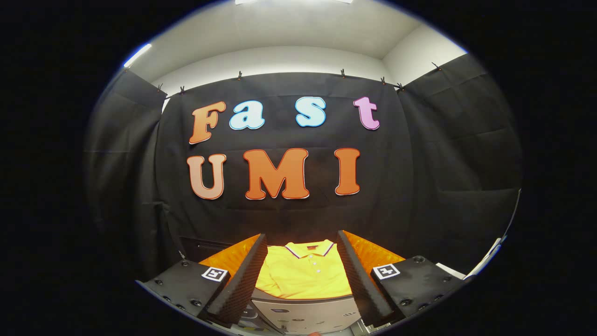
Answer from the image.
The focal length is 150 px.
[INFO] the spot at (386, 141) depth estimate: 606 mm
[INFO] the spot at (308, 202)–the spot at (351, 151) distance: 289 mm
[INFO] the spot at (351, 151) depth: 589 mm
